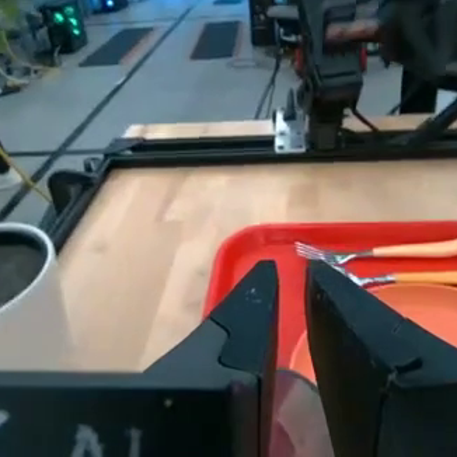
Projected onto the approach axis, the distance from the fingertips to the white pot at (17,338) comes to 19.5 centimetres.
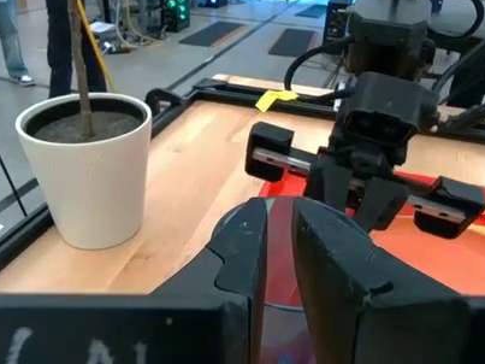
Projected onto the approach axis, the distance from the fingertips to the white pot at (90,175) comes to 24.0 centimetres.
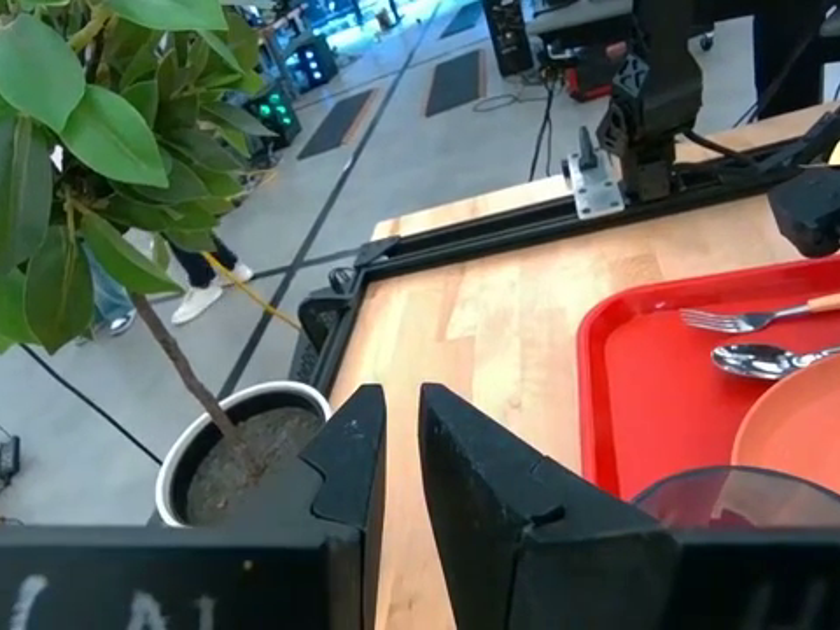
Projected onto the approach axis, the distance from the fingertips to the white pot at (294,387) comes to 28.3 centimetres.
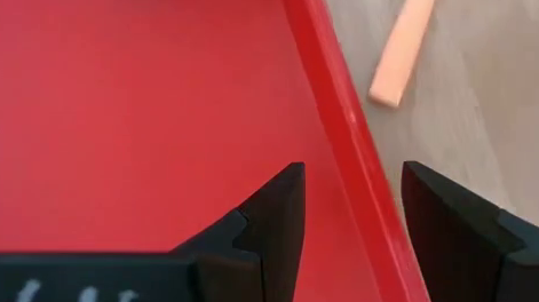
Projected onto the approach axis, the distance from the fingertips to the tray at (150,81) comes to 11.2 centimetres.
